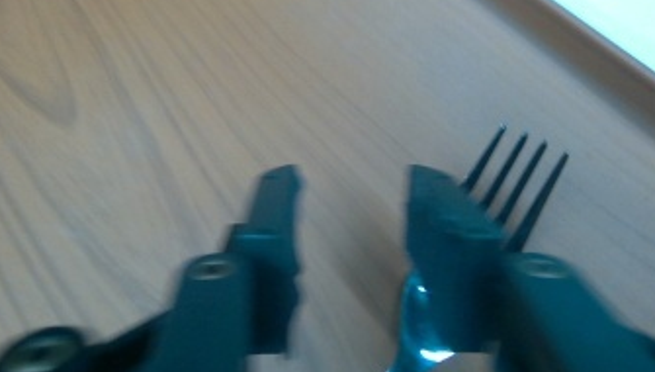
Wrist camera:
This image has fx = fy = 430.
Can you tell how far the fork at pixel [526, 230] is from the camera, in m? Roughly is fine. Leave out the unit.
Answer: 0.13
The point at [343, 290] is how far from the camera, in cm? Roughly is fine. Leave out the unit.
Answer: 13
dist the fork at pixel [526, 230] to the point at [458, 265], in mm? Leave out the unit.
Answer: 64
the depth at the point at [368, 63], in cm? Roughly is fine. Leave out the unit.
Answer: 15
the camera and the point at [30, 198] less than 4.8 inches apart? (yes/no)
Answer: no
